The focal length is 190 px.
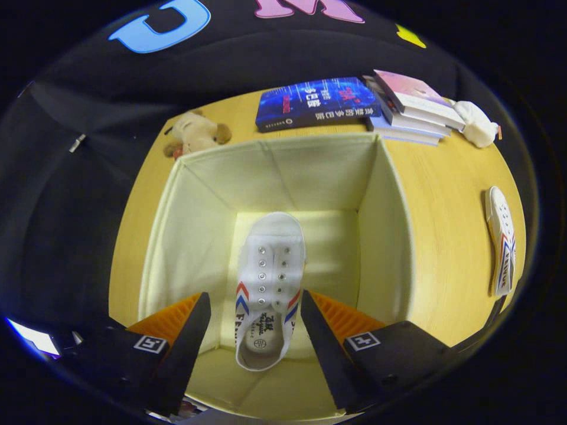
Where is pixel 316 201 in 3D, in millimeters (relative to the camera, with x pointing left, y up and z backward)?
(-46, 17, -263)

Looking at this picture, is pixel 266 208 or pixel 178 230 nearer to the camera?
pixel 178 230

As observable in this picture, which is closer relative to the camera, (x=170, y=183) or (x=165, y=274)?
(x=165, y=274)

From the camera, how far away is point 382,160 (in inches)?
5.39

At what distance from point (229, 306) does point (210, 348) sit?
0.086 meters

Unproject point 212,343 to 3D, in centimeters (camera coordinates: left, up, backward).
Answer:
(9.6, -22.3, -20.8)

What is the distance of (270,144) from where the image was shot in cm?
15.6

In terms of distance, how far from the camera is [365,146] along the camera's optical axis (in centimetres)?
14.4

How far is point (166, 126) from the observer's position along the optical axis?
0.607m

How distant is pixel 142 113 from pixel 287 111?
2.197ft

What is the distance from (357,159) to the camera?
0.533 feet

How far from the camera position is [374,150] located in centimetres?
14.5

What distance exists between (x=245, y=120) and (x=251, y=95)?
0.172 metres

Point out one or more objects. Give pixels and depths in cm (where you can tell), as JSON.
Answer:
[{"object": "blue book", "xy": [315, 103], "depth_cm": 34.1}, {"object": "table", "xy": [442, 200]}, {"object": "brown plush toy", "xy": [194, 134], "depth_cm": 37.9}, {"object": "white canvas shoe", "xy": [269, 265]}, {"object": "open cream fabric storage box", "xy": [205, 236], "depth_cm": 22.5}, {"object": "white soft toy", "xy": [477, 123]}]

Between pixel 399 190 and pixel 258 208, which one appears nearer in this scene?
pixel 399 190

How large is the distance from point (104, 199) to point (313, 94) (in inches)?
34.89

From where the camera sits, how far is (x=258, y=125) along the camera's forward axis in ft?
1.250

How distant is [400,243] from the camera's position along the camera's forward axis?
114 millimetres
